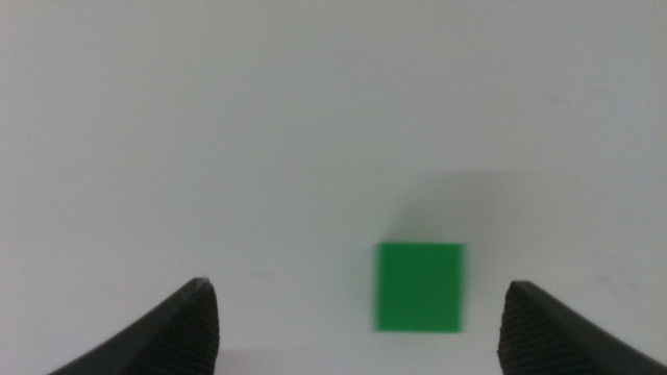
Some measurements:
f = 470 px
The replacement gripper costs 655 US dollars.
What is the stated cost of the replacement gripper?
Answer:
The stated cost of the replacement gripper is 655 US dollars.
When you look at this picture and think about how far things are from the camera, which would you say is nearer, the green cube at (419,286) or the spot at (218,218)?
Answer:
The green cube at (419,286).
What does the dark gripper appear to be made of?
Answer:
The gripper appears to be made of black plastic or rubber.
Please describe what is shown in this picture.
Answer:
The picture shows a green cube on a pale, plain surface, with two dark gripper fingers visible at the lower left and lower right.
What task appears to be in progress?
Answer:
Positioning a gripper to grasp a cube
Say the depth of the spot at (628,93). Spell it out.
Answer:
Thirty-three centimetres.
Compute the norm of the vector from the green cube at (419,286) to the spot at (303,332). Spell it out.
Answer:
Nine centimetres.
